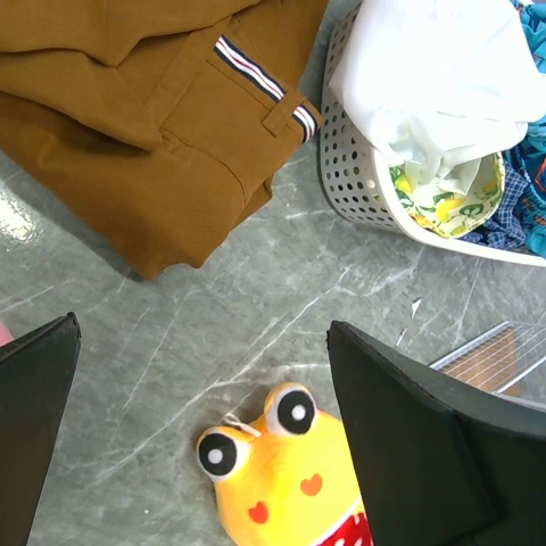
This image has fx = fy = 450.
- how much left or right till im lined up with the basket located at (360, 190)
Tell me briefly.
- Probably 112 millimeters right.
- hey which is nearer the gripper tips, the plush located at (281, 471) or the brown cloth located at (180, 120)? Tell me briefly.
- Looks like the brown cloth.
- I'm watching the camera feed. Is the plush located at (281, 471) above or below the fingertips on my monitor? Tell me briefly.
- In the picture, the plush located at (281, 471) is below the fingertips.
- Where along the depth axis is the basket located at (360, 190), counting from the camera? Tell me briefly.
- Depth: 344 millimeters.
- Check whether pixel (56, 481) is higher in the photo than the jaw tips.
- No.
